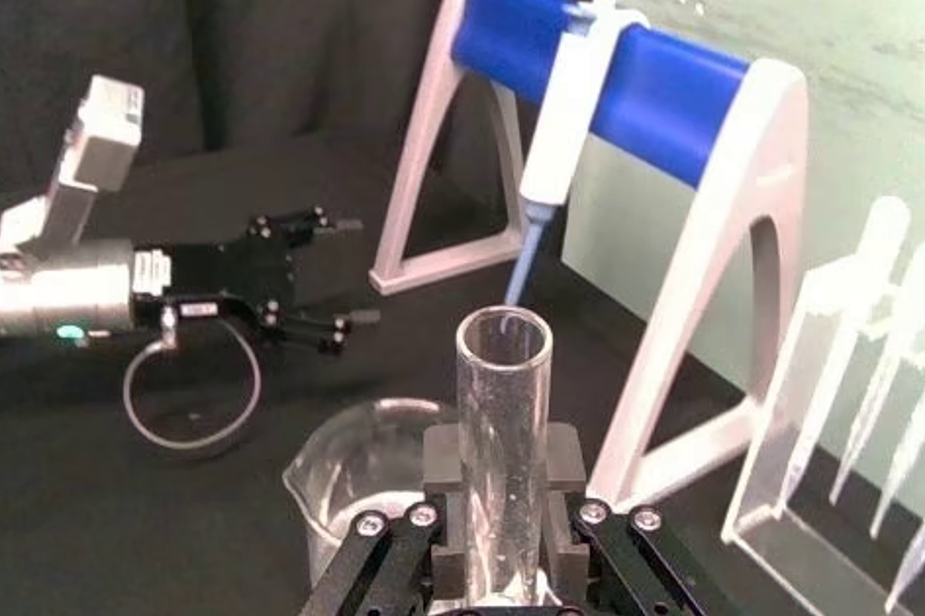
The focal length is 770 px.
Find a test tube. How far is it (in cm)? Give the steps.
Location: (502, 340)
Opposite edges: (461, 456), (545, 456)
Apparent size = 545 − 461 = 84 px
Actual size ≈ 1.5 cm
Depth = focal length × actual size ÷ apparent size = 770 × 1.5 ÷ 84 = 13.8 cm
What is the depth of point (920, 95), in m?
0.70
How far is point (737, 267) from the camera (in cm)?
95.0
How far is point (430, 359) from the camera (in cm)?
60.8
